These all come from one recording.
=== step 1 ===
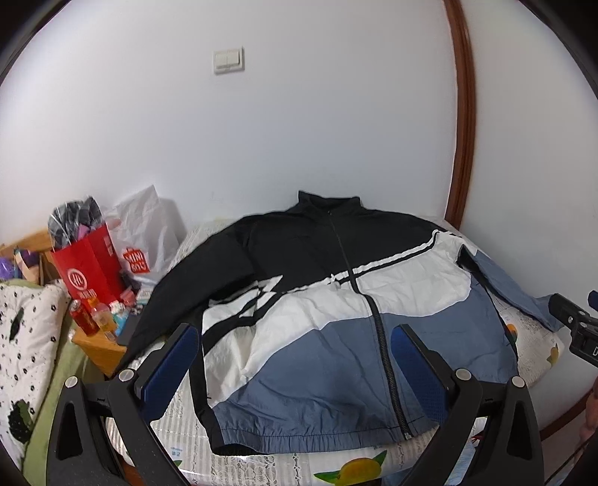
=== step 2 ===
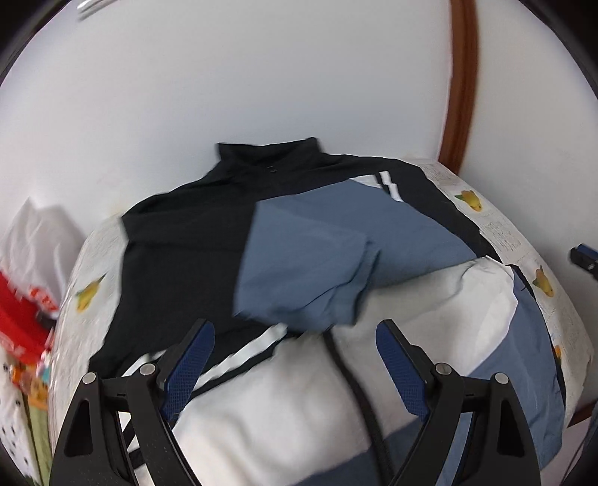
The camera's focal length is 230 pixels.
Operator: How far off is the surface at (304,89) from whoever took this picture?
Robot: 13.0 in
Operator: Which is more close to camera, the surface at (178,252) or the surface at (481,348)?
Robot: the surface at (481,348)
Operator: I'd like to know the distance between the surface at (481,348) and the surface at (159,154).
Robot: 21.5 in
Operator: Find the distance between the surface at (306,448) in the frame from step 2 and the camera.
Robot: 4.3 in
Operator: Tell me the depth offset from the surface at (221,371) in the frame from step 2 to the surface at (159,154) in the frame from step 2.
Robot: 6.4 in
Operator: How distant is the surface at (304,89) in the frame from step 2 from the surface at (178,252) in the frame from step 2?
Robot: 13.5 in
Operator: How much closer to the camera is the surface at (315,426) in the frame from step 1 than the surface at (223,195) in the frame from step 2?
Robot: 6.2 in
